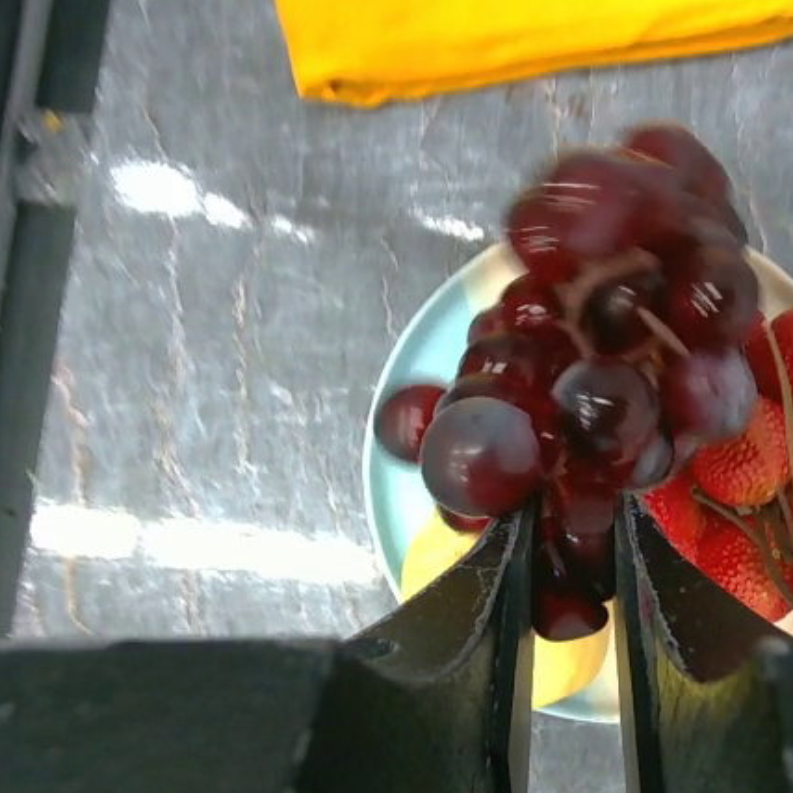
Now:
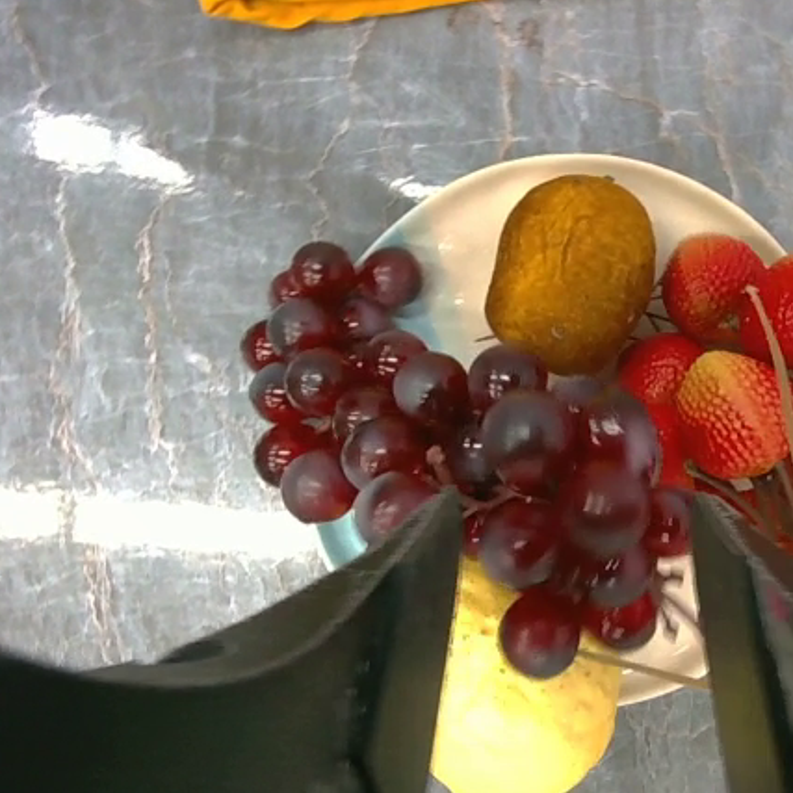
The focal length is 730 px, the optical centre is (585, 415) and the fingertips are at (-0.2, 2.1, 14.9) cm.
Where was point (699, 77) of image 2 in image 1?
[731, 140]
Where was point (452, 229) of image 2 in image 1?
[505, 279]
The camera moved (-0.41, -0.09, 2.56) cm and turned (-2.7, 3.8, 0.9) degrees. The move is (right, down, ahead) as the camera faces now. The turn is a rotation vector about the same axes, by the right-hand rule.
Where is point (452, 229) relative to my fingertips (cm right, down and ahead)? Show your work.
In image 1: (505, 279)
Lens distortion: small
Without the rotation = (505, 279) rotated by (2.7, -3.8, -0.9) degrees = (452, 243)
Shift in y = 243 - 229 = 14 px
Pixels from centre = 243 - 415 = -172 px
Depth = (focal length × move down - pixels from centre × move ahead) / shift = (730 × (-0.09) - (-172) × 2.56) / 14 = (-65.7 - (-440.32)) / 14 = 374.62 / 14 = 26.8 cm
Right of the camera = (x - centre x) × depth / focal length = (452 - 585) × 26.8 / 730 = -4.9 cm
Down from the camera = (y - centre y) × depth / focal length = (229 - 415) × 26.8 / 730 = -6.8 cm
From the fingertips = (right, down, depth) - fingertips = (-4.9, -6.8, 26.8) - (-0.2, 2.1, 14.9) = (-4.7, -8.9, 11.9) cm
Is that point where the fingertips would close? no
